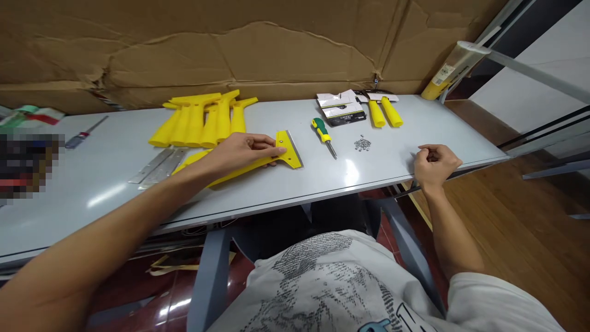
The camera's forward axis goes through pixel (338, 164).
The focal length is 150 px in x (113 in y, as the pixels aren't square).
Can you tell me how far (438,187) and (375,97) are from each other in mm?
373

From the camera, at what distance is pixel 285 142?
289mm

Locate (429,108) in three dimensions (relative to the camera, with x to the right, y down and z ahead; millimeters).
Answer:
(296, -241, 480)

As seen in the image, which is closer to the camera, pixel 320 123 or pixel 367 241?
pixel 320 123

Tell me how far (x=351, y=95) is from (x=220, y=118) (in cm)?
34.1

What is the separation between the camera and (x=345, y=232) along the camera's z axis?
1.419 ft

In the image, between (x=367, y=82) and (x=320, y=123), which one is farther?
(x=367, y=82)

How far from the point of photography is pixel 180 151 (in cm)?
31.7

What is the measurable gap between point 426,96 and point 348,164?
462mm

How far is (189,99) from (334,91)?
14.39 inches

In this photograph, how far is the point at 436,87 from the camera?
47.4cm

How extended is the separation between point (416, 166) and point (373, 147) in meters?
0.111

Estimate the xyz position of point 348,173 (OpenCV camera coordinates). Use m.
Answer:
(0.022, 0.024, 0.317)

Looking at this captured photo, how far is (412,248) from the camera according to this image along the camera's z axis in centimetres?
38.3

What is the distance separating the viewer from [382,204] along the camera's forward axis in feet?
1.652

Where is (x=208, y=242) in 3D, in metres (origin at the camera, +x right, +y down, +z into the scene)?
(-0.333, 0.269, 0.383)

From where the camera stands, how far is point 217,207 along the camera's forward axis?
0.264 metres

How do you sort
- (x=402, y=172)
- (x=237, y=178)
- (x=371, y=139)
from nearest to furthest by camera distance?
1. (x=237, y=178)
2. (x=402, y=172)
3. (x=371, y=139)

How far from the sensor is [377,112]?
40.7 centimetres

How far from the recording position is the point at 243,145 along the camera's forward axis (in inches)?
9.67

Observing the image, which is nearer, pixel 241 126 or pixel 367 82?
pixel 241 126

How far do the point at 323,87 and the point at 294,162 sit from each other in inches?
12.64

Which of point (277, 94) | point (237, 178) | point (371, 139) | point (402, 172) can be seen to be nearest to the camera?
point (237, 178)
